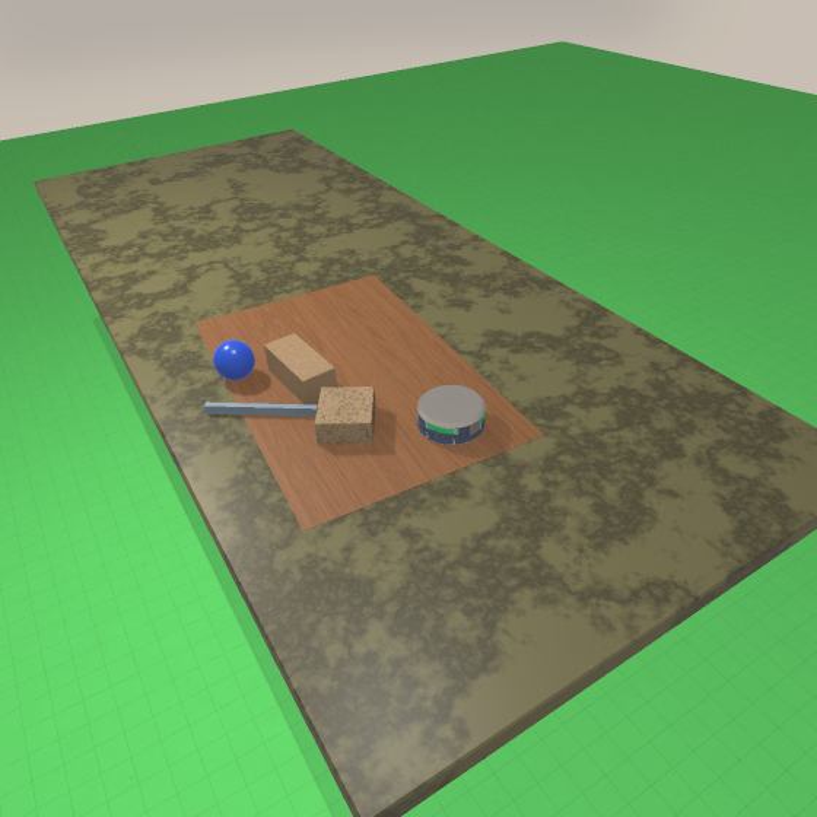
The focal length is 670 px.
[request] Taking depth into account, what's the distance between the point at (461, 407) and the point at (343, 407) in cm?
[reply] 14.6
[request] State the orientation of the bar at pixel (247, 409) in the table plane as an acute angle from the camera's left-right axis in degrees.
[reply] 5
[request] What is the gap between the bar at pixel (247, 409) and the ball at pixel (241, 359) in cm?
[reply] 4.9
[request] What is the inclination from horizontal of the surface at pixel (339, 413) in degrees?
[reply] 0
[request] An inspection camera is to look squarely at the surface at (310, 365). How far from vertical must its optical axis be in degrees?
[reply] 0
